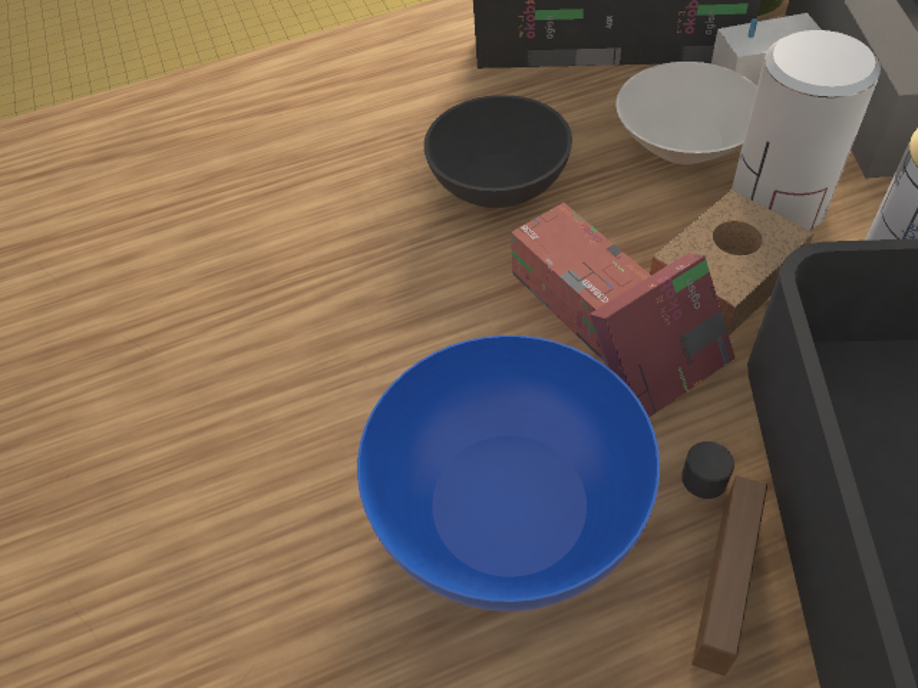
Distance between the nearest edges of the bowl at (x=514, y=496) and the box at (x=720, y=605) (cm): 3.9
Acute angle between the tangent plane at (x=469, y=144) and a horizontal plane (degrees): 47
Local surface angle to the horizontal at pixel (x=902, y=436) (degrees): 0
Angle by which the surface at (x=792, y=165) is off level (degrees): 90
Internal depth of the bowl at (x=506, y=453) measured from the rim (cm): 5.5
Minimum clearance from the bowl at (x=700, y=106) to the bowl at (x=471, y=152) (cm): 3.8
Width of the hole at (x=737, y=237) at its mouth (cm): 3.1
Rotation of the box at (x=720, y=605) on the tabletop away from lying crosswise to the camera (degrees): 69
